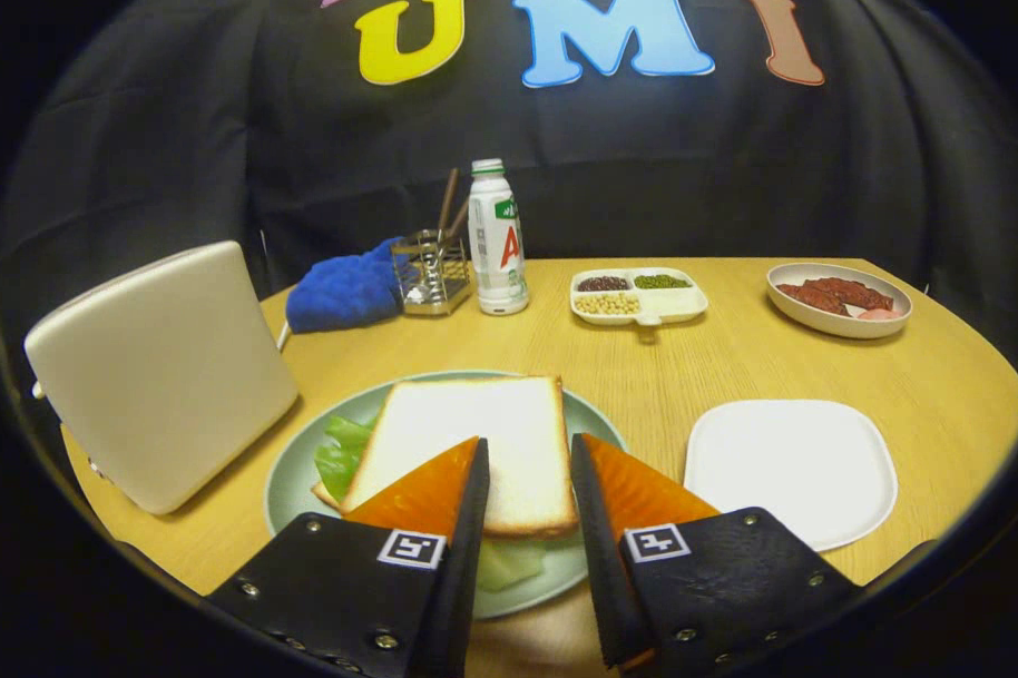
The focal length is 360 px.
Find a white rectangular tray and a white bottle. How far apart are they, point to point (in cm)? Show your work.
White rectangular tray: at (665, 303), depth ≈ 40.6 cm
White bottle: at (497, 239), depth ≈ 41.6 cm
Offset across the image ≈ 21.3 cm
Depth offset = 41.6 − 40.6 = 1.0 cm
Straight-line distance = √(offset across the image² + depth offset²) = √(21.3² + 1.0²) = 21.3 cm
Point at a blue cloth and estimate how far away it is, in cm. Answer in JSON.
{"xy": [343, 297], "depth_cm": 42.4}
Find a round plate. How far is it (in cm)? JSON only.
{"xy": [289, 498], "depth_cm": 13.5}
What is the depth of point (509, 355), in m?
0.351
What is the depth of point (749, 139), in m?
0.508
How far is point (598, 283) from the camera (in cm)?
49.1
